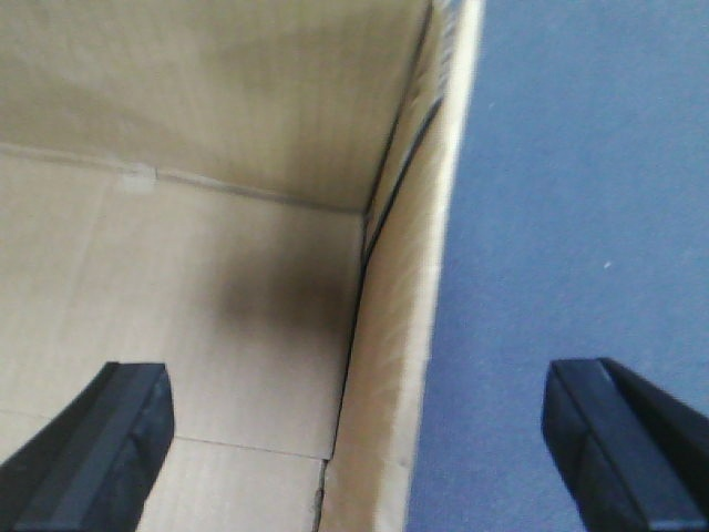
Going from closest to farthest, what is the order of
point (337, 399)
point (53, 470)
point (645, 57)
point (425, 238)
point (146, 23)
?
1. point (53, 470)
2. point (425, 238)
3. point (146, 23)
4. point (337, 399)
5. point (645, 57)

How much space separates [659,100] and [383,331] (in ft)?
1.153

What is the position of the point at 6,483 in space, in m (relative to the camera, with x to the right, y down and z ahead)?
(-0.047, 0.032, 0.075)

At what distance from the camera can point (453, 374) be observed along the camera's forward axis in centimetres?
33.6

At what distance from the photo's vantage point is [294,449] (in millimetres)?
289

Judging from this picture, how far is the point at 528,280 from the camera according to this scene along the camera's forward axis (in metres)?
0.356

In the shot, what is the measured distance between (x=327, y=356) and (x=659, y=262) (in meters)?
0.229

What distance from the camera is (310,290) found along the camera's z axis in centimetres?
33.0

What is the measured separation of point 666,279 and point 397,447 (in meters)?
0.327

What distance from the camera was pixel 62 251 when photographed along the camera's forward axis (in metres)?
0.317

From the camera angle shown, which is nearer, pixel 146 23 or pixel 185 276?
pixel 146 23

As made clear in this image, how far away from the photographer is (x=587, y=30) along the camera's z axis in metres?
0.416

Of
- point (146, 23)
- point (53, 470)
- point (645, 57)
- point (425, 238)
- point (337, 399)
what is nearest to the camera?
point (53, 470)

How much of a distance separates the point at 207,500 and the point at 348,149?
184 mm

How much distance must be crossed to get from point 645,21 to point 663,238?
175mm

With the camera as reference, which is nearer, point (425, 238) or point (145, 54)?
point (425, 238)

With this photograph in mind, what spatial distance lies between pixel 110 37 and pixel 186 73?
0.103 feet

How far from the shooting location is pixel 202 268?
1.084ft

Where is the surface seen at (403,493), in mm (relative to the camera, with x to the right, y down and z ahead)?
(9, 46, 101)

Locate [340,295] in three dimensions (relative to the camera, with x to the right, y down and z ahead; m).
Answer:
(-0.008, 0.030, 0.329)

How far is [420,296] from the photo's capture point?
115mm

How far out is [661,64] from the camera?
411mm

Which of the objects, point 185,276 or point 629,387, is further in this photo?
point 185,276
